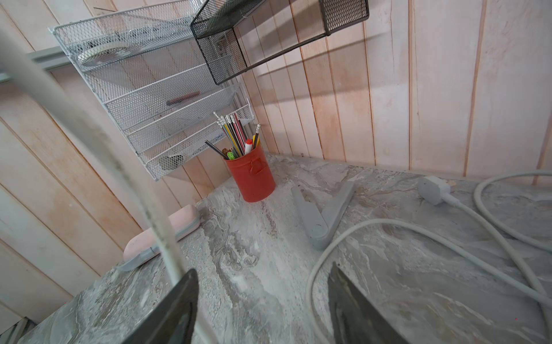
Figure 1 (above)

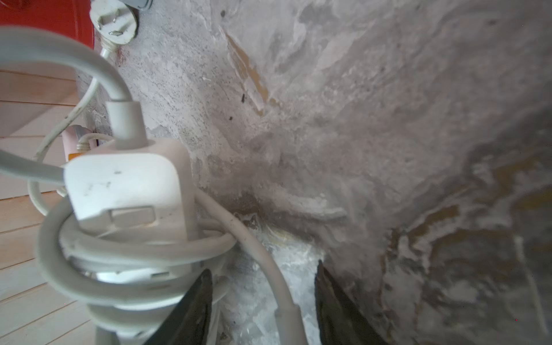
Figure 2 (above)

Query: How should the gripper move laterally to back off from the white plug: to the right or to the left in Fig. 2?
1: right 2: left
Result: 1
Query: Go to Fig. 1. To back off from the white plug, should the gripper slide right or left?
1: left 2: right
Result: 1
